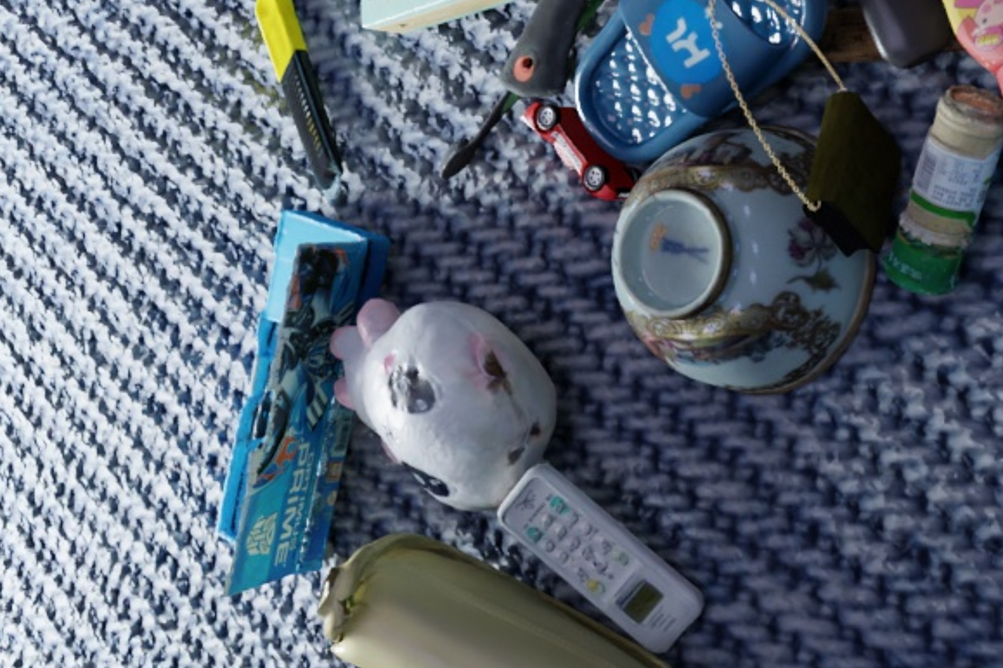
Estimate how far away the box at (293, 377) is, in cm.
108.2
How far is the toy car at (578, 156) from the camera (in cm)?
98.9
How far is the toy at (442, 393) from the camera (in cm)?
100.9
